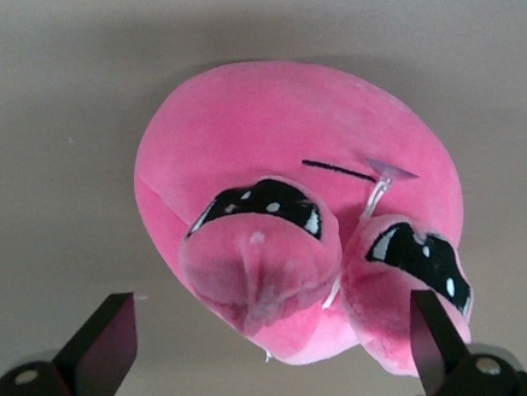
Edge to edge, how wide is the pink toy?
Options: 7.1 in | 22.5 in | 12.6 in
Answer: 7.1 in
